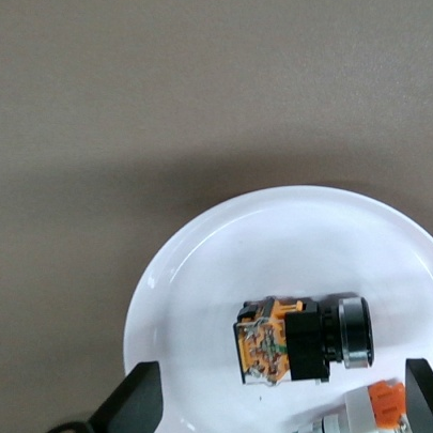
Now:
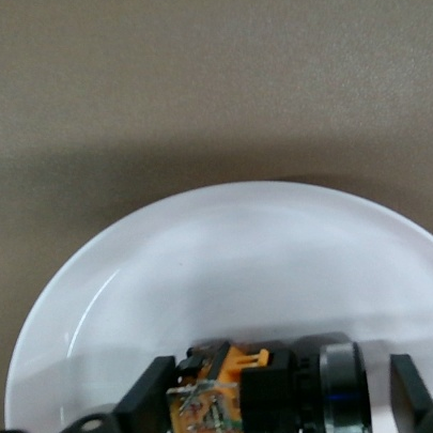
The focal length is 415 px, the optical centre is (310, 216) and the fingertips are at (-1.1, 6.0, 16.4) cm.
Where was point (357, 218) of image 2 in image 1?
[365, 211]
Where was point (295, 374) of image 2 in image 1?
[321, 317]
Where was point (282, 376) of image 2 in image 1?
[313, 316]
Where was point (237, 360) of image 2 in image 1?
[281, 308]
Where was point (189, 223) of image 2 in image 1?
[246, 215]
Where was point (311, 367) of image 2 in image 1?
[333, 312]
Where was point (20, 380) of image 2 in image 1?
[133, 319]
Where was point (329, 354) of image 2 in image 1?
[345, 304]
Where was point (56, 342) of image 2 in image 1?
[155, 295]
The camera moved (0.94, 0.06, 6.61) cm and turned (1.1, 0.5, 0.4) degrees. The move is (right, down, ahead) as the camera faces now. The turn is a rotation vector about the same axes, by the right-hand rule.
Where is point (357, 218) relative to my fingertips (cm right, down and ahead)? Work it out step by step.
In image 1: (365, 211)
Lens distortion: small
With the camera's turn undone = (365, 211) rotated by (-1.1, -0.5, -0.4) degrees = (361, 219)
Parallax in x = 361 - 357 = 4 px, too small to triangulate
Depth ~ 14.6 cm
Right of the camera = (x - centre x) * depth / focal length = (357 - 310) * 14.6 / 415 = 1.7 cm
Down from the camera = (y - centre y) * depth / focal length = (218 - 216) * 14.6 / 415 = 0.1 cm
From the fingertips = (right, down, depth) - fingertips = (1.7, 0.1, 14.6) - (-1.1, 6.0, 16.4) = (2.8, -5.9, -1.8) cm
If I closed now, would that point be between the fingertips? no
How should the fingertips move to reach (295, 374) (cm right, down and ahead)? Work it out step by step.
In image 1: (321, 317)
Lens distortion: small
With the camera's turn undone = (321, 317) rotated by (-1.1, -0.5, -0.4) degrees = (318, 325)
Parallax in y = 325 - 374 = -49 px
Pixels from centre = 325 - 216 = 109 px
Depth = (focal length * move down - pixels from centre * move ahead) / parallax = (415 * 0.06 - 109 * 6.61) / (-49) = (24.9 - 720.49) / (-49) = -695.59 / (-49) = 14.2 cm
Right of the camera = (x - centre x) * depth / focal length = (295 - 310) * 14.2 / 415 = -0.5 cm
Down from the camera = (y - centre y) * depth / focal length = (374 - 216) * 14.2 / 415 = 5.4 cm
From the fingertips = (right, down, depth) - fingertips = (-0.5, 5.4, 14.2) - (-1.1, 6.0, 16.4) = (0.6, -0.6, -2.2) cm
If I closed now, would that point be between the fingertips? yes
